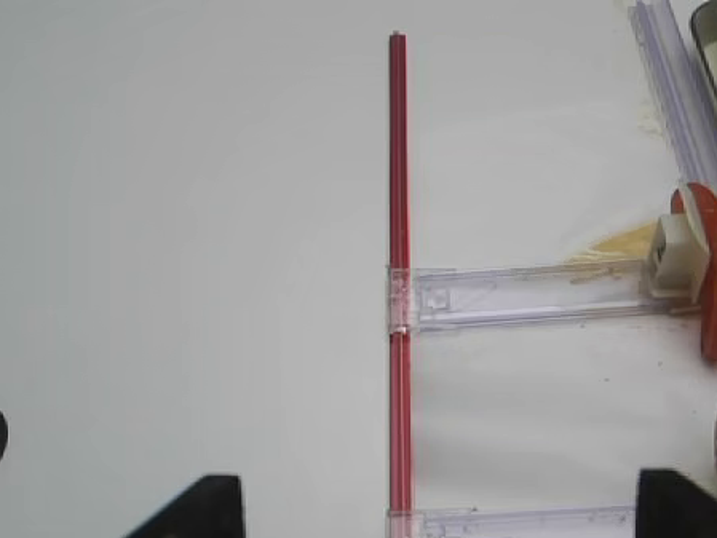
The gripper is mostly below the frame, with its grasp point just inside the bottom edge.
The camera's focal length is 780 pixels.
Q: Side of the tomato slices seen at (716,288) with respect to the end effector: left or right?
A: Right
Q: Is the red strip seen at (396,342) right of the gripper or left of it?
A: Left
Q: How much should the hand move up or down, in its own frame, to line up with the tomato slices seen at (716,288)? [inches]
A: Down: 1.4in
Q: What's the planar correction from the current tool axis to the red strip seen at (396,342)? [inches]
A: Left: 0.7in / down: 2.9in
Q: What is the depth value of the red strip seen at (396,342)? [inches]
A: Around 15.6in
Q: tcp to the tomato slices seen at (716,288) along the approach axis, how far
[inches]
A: Around 9.5in
